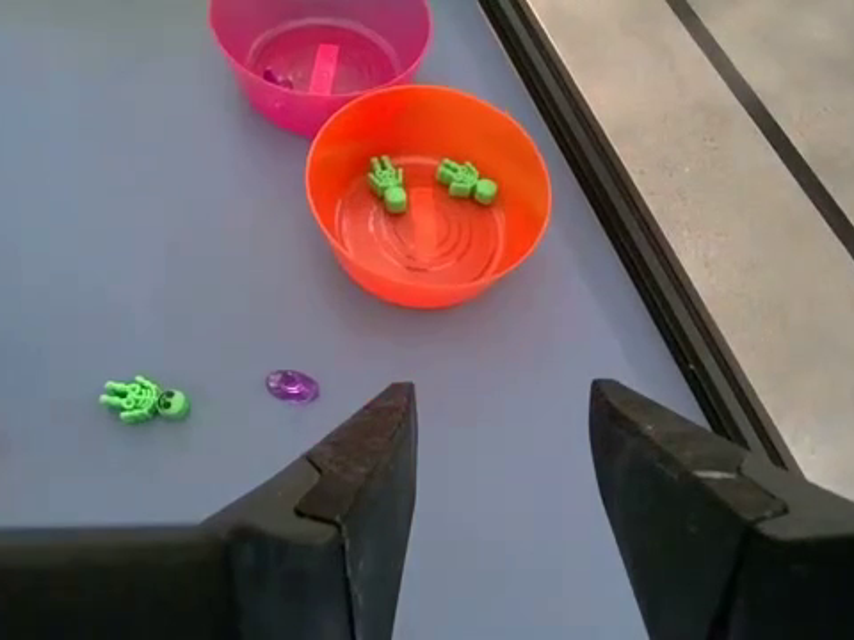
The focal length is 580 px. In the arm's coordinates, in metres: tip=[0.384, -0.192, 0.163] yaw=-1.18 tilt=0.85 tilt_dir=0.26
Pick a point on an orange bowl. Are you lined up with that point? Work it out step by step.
Orange bowl: pixel (426, 255)
Going straight down, the gripper lands at: (413, 530)
Offset right in the image ≈ 0.000 m
Offset up in the image ≈ 0.136 m
Image right, in the arm's axes = (cos(yaw), sin(yaw)) = (cos(-1.18), sin(-1.18)) = (0.381, -0.925)
Image up, in the arm's axes = (-sin(yaw), cos(yaw)) = (0.925, 0.381)
Move = offset right × image right + offset up × image up = 0.000 × (0.381, -0.925) + 0.136 × (0.925, 0.381) = (0.126, 0.052) m
Goal = tip + move = (0.384, -0.192) + (0.126, 0.052) = (0.510, -0.140) m
Distance to move = √(0.126² + 0.052²) = 0.136 m
Lined up (within 0.02 m)? 0.136 ≥ 0.02, so no
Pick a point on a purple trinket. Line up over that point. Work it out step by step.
Purple trinket: pixel (292, 384)
Going straight down, the gripper lands at: (413, 530)
Offset right in the image ≈ -0.060 m
Offset up in the image ≈ 0.062 m
Image right, in the arm's axes = (cos(yaw), sin(yaw)) = (cos(-1.18), sin(-1.18)) = (0.381, -0.925)
Image up, in the arm's axes = (-sin(yaw), cos(yaw)) = (0.925, 0.381)
Move = offset right × image right + offset up × image up = -0.060 × (0.381, -0.925) + 0.062 × (0.925, 0.381) = (0.034, 0.079) m
Goal = tip + move = (0.384, -0.192) + (0.034, 0.079) = (0.418, -0.113) m
Distance to move = √(0.034² + 0.079²) = 0.086 m
Already lined up (within 0.02 m)? 0.086 ≥ 0.02, so no
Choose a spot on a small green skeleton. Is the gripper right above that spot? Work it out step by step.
Small green skeleton: pixel (137, 399)
Going straight down, the gripper lands at: (413, 530)
Offset right in the image ≈ -0.123 m
Offset up in the image ≈ 0.048 m
Image right, in the arm's axes = (cos(yaw), sin(yaw)) = (cos(-1.18), sin(-1.18)) = (0.381, -0.925)
Image up, in the arm's axes = (-sin(yaw), cos(yaw)) = (0.925, 0.381)
Move = offset right × image right + offset up × image up = -0.123 × (0.381, -0.925) + 0.048 × (0.925, 0.381) = (-0.002, 0.132) m
Goal = tip + move = (0.384, -0.192) + (-0.002, 0.132) = (0.382, -0.060) m
Distance to move = √((-0.002)² + 0.132²) = 0.132 m
Lined up (within 0.02 m)? 0.132 ≥ 0.02, so no
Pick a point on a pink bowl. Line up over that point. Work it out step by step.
Pink bowl: pixel (315, 52)
Going straight down, the gripper lands at: (413, 530)
Offset right in the image ≈ -0.072 m
Offset up in the image ≈ 0.272 m
Image right, in the arm's axes = (cos(yaw), sin(yaw)) = (cos(-1.18), sin(-1.18)) = (0.381, -0.925)
Image up, in the arm's axes = (-sin(yaw), cos(yaw)) = (0.925, 0.381)
Move = offset right × image right + offset up × image up = -0.072 × (0.381, -0.925) + 0.272 × (0.925, 0.381) = (0.224, 0.170) m
Goal = tip + move = (0.384, -0.192) + (0.224, 0.170) = (0.608, -0.022) m
Distance to move = √(0.224² + 0.170²) = 0.281 m
Already lined up (within 0.02 m)? 0.281 ≥ 0.02, so no
